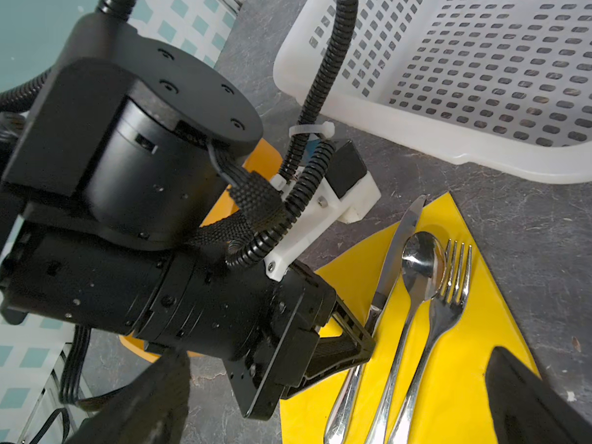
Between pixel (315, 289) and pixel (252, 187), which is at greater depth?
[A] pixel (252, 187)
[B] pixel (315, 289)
B
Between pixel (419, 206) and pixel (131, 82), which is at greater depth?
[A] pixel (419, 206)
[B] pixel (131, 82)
A
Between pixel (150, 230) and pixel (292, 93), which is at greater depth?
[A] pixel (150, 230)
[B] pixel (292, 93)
B
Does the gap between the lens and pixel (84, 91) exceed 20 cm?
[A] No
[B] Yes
A
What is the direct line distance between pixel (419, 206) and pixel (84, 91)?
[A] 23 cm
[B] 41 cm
A
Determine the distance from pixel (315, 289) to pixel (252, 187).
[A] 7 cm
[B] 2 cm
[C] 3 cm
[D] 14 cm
A
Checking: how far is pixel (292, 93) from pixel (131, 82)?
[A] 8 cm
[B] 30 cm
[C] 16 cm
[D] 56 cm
C
